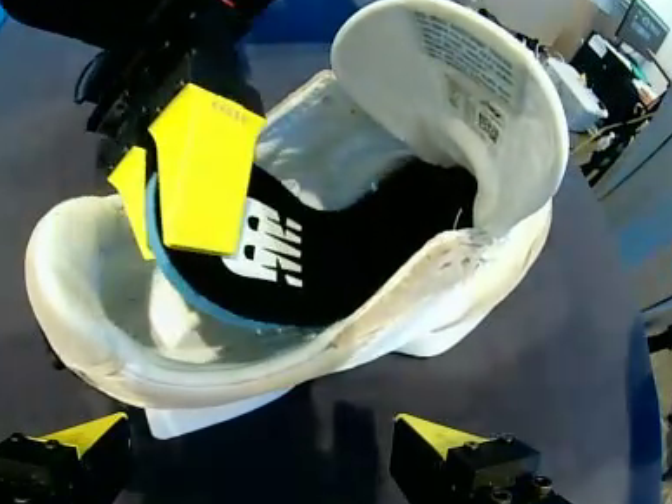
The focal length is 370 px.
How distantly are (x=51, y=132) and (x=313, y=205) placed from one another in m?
0.225

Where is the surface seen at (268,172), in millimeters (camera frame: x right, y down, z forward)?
(-27, -33, 146)

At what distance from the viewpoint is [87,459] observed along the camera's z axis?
2.37 inches

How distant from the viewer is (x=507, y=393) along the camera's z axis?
206 mm

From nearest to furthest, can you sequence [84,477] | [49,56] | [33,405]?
1. [84,477]
2. [33,405]
3. [49,56]

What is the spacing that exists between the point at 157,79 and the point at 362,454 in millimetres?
192

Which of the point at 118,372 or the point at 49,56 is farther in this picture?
the point at 49,56

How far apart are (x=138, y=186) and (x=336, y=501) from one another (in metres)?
0.172

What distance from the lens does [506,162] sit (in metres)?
0.097

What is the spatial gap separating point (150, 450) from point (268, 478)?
6.2 centimetres

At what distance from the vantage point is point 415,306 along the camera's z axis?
0.113 m

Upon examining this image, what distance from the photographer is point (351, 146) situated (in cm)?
15.5

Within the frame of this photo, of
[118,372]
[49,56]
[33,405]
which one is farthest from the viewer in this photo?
[49,56]

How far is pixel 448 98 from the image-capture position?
0.346 ft

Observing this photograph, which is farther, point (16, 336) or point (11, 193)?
point (11, 193)

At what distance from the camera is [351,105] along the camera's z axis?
0.127 metres

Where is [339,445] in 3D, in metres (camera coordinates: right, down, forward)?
(0.005, 0.099, 0.172)

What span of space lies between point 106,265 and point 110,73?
0.312ft

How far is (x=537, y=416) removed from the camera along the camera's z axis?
20.4 cm

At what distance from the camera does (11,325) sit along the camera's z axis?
151 millimetres

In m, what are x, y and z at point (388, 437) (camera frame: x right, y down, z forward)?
(0.032, 0.098, 0.180)

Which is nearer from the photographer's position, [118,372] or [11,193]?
[118,372]

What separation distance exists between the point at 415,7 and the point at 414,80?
0.032 m
